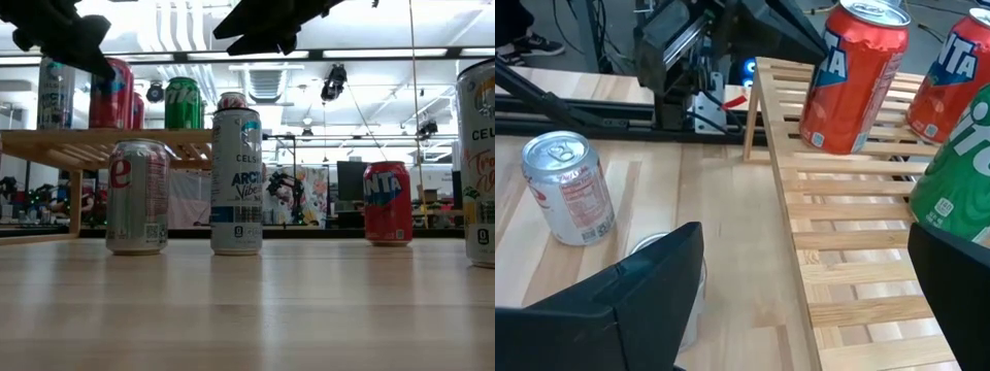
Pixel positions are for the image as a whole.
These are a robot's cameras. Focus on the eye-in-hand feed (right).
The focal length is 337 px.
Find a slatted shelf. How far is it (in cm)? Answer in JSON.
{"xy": [848, 237], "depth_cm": 24.8}
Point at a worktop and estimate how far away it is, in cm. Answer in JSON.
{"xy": [723, 237], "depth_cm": 42.6}
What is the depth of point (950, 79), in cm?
30.9
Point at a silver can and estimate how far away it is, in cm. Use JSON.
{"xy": [567, 188], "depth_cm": 31.0}
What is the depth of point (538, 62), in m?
1.972
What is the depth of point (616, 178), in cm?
46.0
